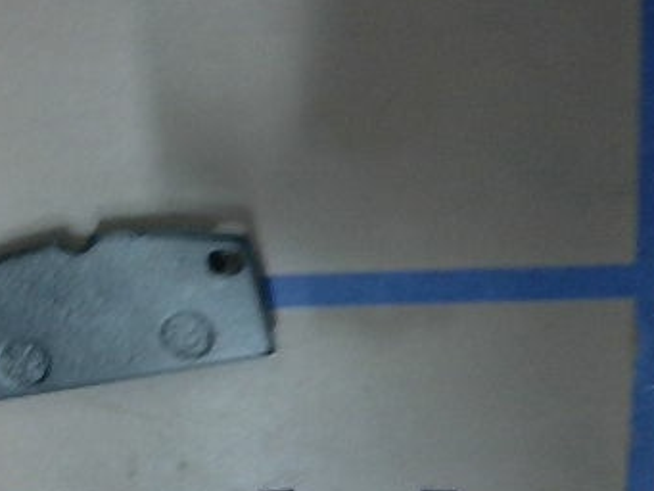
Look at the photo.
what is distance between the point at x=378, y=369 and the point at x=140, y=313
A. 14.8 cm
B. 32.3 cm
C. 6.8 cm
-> C
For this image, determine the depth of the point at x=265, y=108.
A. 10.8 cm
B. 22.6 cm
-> B
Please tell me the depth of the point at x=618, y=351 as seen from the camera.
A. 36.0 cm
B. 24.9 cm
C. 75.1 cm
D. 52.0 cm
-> B
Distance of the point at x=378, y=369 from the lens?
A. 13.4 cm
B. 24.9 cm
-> B
